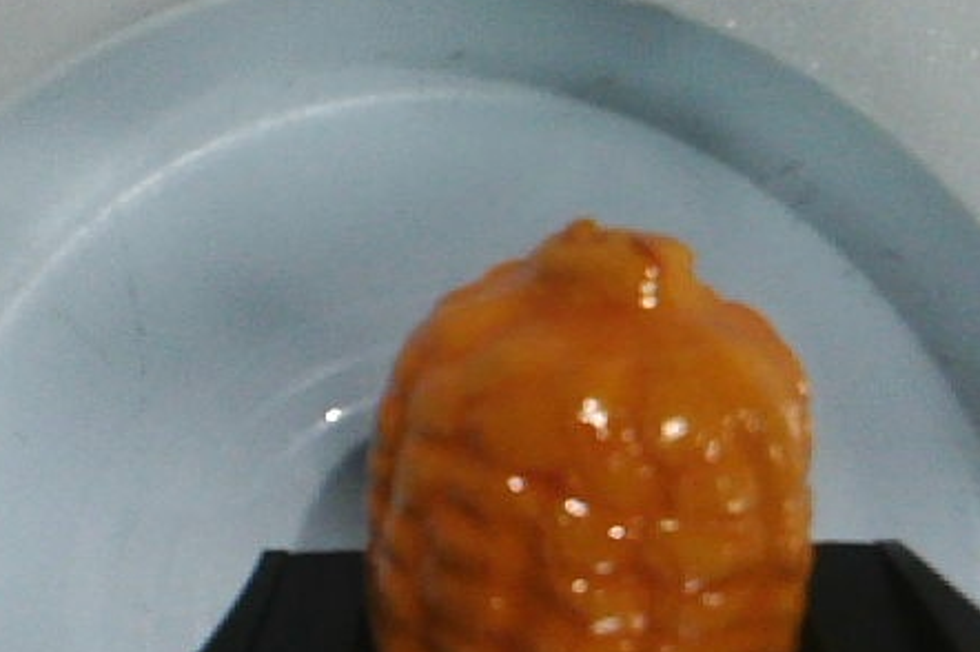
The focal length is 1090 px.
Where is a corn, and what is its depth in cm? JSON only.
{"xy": [595, 555], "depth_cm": 8.9}
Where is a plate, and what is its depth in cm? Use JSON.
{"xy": [140, 300], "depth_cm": 15.3}
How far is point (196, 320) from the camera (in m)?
0.154
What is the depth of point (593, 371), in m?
0.091
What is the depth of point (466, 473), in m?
0.091
